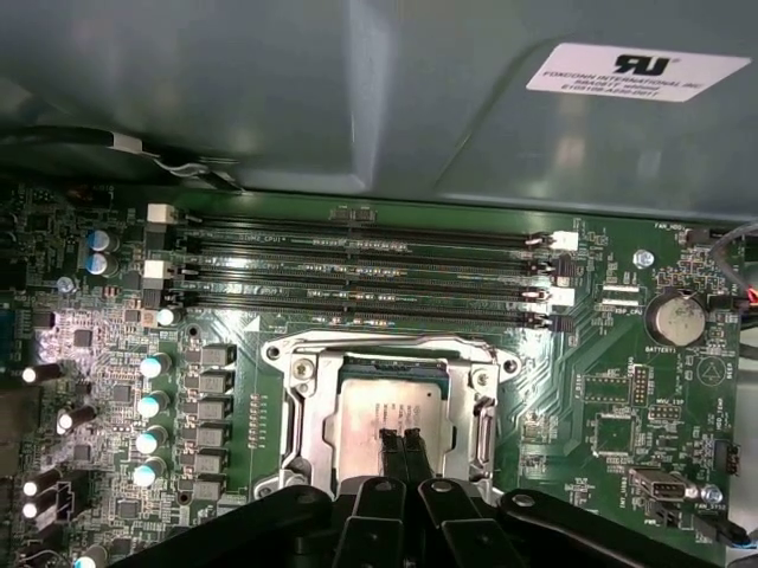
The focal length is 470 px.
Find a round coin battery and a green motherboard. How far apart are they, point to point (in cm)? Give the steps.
Round coin battery: pixel (674, 317), depth ≈ 18.7 cm
Green motherboard: pixel (616, 392), depth ≈ 19.2 cm
Difference across the image ≈ 3.7 cm
Depth difference = 19.2 - 18.7 = 0.5 cm
Total distance = √(difference across the image² + depth difference²) = √(3.7² + 0.5²) = 3.7 cm
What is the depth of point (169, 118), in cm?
12.7
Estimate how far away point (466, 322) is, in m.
0.188
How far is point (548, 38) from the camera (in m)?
0.070
